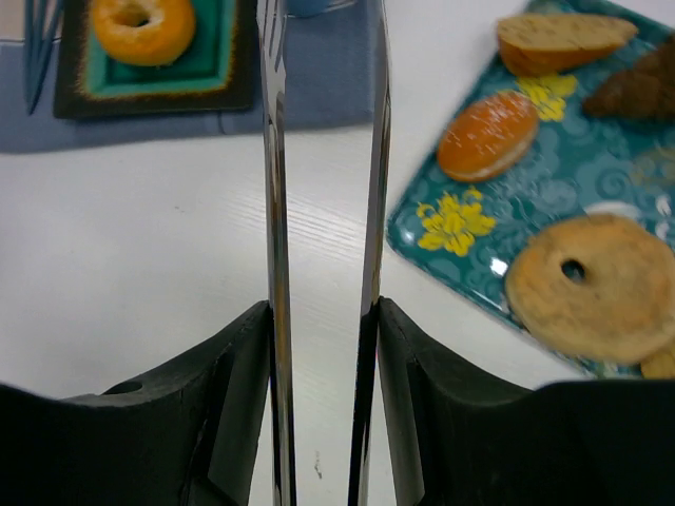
Along the tool axis, the dark square plate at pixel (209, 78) sits beyond the tool tip by 29.6 centimetres.
The lateral move that lines the hand up with the dark square plate is 11.5 centimetres left.
The blue flowered tray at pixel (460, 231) sits 34.6 centimetres from the camera.
The distance from the fingertips to the blue placemat at pixel (329, 46) is 30.7 centimetres.
Relative to the end effector, the blue flowered tray falls on the right.
The along-axis distance from the fingertips to the orange donut at pixel (139, 32) works out to 31.1 centimetres.
The side offset from the fingertips to the orange donut at pixel (139, 32) works out to 17.2 centimetres left.
